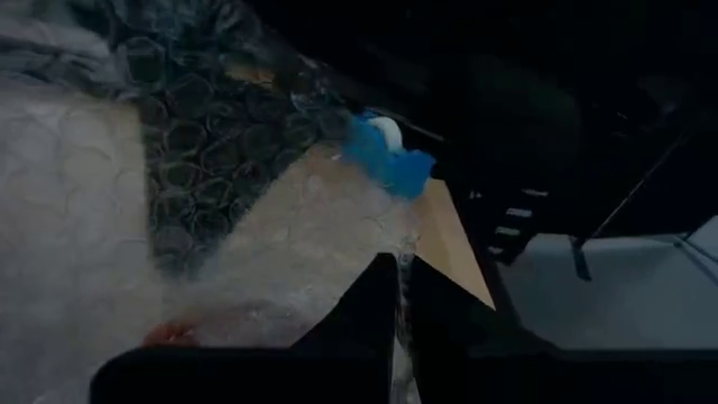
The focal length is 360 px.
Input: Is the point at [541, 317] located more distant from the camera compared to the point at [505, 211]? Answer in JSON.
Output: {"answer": true}
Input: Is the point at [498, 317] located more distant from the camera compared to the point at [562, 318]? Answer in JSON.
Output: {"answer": false}
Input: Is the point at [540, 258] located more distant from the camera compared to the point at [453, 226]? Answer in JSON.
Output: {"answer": true}
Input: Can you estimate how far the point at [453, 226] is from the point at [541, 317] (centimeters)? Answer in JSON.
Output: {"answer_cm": 117.7}
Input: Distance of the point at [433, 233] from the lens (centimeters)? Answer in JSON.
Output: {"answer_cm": 39.6}
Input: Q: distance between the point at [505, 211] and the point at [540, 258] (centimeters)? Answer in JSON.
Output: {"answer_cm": 119.1}
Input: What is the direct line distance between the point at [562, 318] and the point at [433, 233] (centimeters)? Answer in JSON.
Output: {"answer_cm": 127.3}
